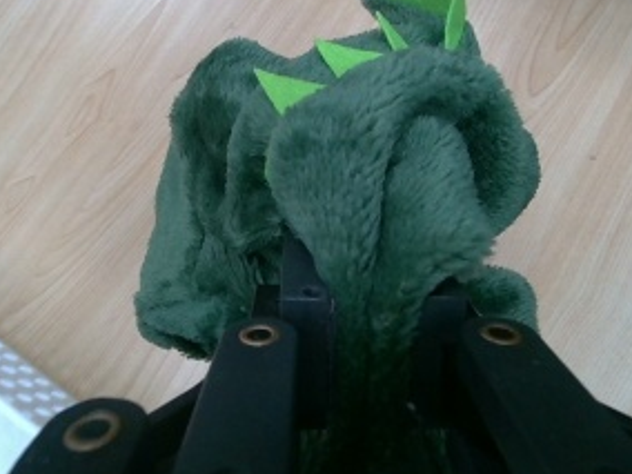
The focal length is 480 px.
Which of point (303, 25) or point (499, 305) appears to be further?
point (303, 25)

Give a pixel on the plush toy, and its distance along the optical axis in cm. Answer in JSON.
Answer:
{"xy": [366, 176], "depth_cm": 8.4}

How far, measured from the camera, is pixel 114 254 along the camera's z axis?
1.052 feet

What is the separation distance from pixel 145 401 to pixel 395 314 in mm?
257

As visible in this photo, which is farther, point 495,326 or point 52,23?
point 52,23

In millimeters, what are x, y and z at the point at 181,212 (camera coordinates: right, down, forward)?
(-38, -7, 137)

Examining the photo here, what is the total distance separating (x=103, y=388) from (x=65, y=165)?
159 mm

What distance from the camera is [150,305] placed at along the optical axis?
0.139 m

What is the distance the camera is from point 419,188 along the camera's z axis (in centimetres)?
8.6

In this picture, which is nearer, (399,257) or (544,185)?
(399,257)

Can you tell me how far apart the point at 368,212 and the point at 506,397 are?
1.44 inches

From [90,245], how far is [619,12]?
15.30 inches

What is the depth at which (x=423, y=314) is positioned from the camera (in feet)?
0.274

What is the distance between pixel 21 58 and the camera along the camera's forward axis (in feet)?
1.209

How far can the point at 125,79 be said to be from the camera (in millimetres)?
353

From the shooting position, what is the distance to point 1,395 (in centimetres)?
23.3

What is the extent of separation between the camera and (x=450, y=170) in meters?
0.086

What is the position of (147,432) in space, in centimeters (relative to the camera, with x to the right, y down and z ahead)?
(-2.1, 2.5, 6.0)
